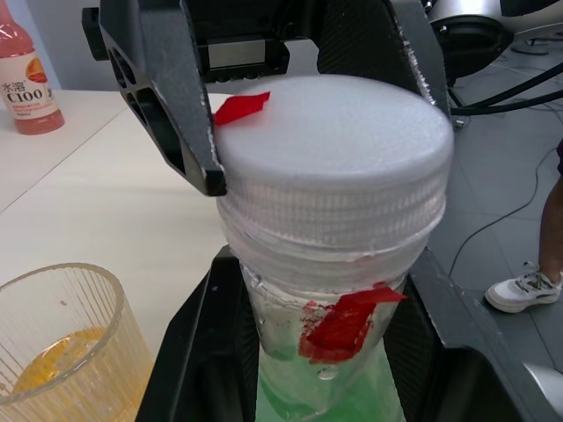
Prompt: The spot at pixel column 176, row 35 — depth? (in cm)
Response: 6.1 cm.

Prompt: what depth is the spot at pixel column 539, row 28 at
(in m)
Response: 0.227 m.

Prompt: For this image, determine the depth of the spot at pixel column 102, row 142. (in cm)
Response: 47.4 cm.

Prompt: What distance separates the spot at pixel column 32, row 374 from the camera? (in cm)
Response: 17.4 cm.

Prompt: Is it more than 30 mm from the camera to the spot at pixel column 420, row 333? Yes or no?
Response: Yes.

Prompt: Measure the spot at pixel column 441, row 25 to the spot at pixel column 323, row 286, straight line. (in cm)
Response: 23.7 cm.

